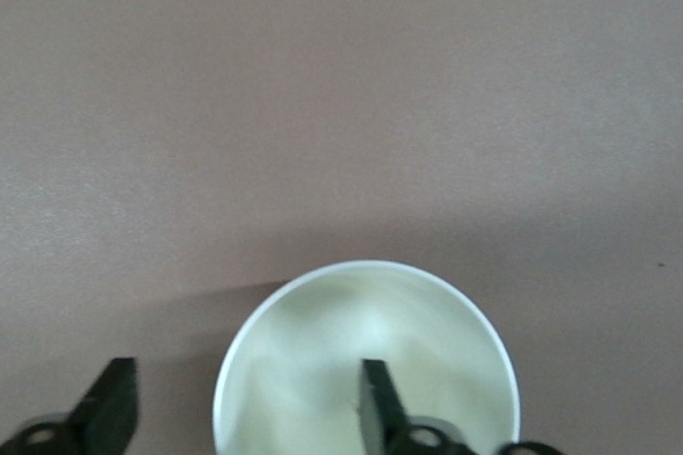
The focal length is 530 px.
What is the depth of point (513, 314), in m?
0.220
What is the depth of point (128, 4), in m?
0.217
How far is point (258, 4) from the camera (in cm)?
22.1
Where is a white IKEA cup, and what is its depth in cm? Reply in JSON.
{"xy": [285, 423], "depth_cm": 19.5}
